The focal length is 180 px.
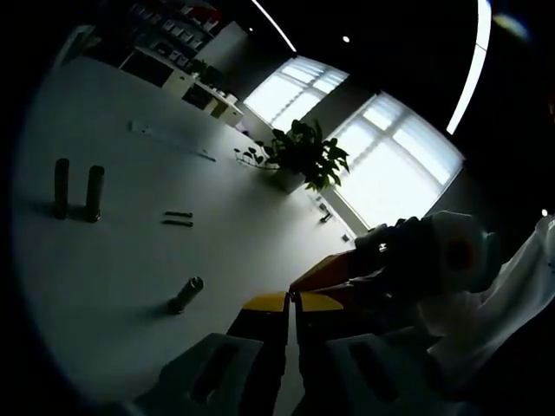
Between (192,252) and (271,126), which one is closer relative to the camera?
(192,252)

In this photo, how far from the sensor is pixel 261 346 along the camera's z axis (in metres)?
0.06

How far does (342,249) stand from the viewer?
936 millimetres

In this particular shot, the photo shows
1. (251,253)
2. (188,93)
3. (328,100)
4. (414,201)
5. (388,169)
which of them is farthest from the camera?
(188,93)

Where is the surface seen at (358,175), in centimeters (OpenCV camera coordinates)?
(99.3, -50.9, 243.5)

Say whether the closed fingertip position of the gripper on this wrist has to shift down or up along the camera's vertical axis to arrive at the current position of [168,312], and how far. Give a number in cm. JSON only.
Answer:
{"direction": "down", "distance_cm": 4.7}

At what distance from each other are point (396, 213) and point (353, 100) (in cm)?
193.3

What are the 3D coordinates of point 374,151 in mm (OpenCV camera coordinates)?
(1243, -873, 2355)

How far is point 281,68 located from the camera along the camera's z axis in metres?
3.36

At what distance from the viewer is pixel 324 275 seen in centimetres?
12.4

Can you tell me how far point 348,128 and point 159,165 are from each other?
2825mm

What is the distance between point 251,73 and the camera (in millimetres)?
3707

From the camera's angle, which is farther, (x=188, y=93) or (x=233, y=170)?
(x=188, y=93)

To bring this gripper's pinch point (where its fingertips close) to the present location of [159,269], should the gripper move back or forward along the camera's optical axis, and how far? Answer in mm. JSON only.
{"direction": "forward", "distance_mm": 52}

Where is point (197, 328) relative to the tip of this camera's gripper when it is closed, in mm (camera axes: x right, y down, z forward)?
(-103, 68, 36)

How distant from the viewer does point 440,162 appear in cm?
187.5

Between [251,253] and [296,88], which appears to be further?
[296,88]

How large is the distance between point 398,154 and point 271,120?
7.824 ft

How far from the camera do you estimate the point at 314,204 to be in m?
1.27

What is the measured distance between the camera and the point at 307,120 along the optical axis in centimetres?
281.3

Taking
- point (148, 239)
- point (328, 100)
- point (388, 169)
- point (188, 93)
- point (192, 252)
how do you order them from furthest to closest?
point (188, 93) → point (328, 100) → point (388, 169) → point (192, 252) → point (148, 239)

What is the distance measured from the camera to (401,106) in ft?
7.08

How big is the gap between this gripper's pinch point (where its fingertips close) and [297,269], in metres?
0.32

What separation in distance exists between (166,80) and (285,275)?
2.94 m

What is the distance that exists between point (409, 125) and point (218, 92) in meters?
3.46

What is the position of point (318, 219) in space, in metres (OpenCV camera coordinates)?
(0.166, 0.046, 1.002)

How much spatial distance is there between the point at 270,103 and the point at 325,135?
1.59 metres
